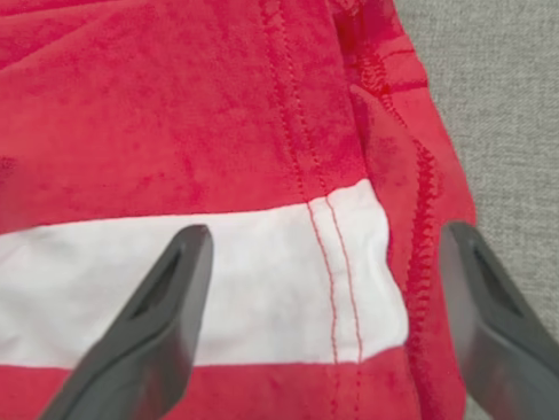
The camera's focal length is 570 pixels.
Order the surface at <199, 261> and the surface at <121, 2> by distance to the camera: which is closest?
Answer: It looks like the surface at <199, 261> is nearer.
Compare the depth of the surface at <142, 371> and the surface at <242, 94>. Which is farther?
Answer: The surface at <242, 94>.
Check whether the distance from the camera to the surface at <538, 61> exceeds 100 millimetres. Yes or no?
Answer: Yes
